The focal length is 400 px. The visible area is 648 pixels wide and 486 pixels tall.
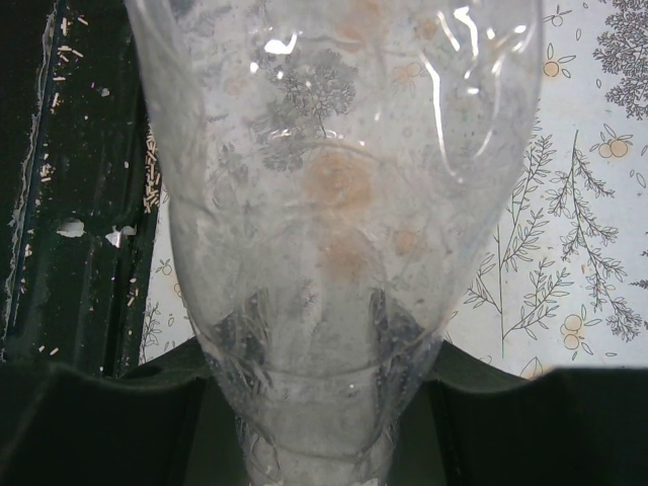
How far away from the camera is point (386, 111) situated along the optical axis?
23.9 cm

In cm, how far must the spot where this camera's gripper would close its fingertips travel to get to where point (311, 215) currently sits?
9.2

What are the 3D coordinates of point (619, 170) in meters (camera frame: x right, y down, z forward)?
(0.170, -0.044, 0.227)

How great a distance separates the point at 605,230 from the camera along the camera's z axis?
8.79 inches

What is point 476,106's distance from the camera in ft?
0.769

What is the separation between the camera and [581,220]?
225 mm

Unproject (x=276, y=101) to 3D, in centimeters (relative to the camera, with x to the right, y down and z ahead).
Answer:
(-2.9, -9.0, 24.5)

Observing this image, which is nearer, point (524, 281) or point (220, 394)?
point (220, 394)

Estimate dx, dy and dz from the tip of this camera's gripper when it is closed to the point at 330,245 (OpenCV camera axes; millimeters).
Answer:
(5, -20, 81)

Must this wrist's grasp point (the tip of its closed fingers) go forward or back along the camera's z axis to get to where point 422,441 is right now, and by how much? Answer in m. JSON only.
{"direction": "back", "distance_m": 0.071}

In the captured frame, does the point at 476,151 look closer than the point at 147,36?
Yes

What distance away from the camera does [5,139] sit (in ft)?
0.827

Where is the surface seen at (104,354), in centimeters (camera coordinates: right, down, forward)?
(-13.2, 6.5, 23.7)

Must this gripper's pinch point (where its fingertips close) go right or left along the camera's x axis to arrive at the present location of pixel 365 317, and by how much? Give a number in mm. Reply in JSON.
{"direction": "right", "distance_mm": 24}

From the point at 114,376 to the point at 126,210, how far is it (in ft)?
0.335

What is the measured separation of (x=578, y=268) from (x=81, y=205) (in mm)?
300

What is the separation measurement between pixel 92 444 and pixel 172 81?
254mm

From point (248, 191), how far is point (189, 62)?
0.094 m

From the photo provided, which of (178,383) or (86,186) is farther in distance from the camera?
(86,186)

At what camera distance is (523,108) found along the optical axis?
0.234 meters

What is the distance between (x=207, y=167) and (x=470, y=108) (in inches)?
6.36

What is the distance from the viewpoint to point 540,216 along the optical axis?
227mm

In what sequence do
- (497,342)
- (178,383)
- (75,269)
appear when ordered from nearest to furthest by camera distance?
(178,383) → (497,342) → (75,269)

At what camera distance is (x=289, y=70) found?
0.248 m

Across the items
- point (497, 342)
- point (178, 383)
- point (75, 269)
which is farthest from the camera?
point (75, 269)

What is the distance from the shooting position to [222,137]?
0.243 metres

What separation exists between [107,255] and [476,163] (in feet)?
0.753
